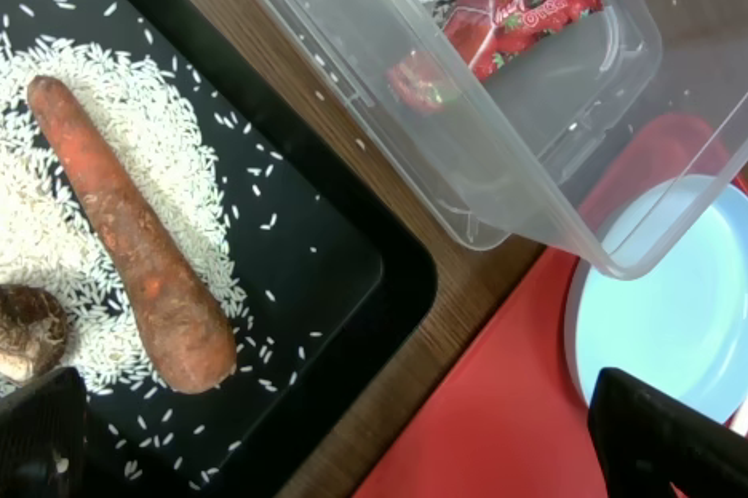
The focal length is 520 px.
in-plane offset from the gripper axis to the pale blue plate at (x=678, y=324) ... right 9.3 in, down 6.2 in
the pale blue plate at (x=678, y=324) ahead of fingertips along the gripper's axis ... 8.6 in
